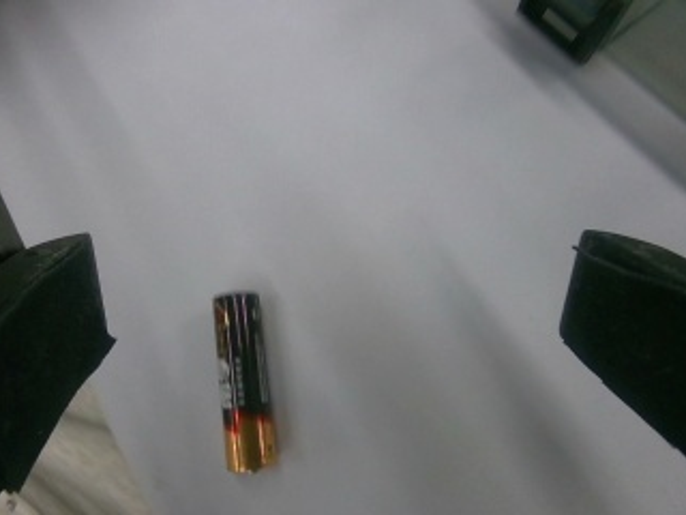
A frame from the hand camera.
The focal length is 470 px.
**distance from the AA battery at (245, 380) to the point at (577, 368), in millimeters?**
approximately 90 millimetres

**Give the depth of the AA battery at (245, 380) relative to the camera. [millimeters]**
approximately 129 millimetres

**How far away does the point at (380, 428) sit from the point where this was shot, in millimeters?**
approximately 133 millimetres

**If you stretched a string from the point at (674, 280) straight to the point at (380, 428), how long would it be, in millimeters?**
approximately 85 millimetres

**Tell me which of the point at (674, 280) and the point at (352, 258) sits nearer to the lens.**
the point at (674, 280)

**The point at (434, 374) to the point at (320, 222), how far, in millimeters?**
approximately 57 millimetres

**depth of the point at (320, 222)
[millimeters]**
approximately 149 millimetres

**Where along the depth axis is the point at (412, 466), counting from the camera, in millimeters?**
approximately 130 millimetres

